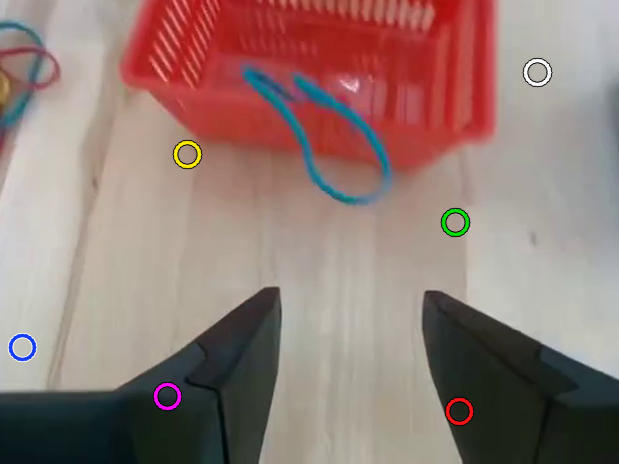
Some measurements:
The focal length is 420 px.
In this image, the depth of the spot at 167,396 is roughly 6 centimeters.
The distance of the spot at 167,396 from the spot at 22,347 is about 17 centimeters.
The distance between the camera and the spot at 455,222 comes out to 21 centimeters.
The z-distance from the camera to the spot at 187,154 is 21 centimeters.
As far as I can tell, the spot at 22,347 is 18 centimeters from the camera.
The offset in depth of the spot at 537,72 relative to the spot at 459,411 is 16 centimeters.
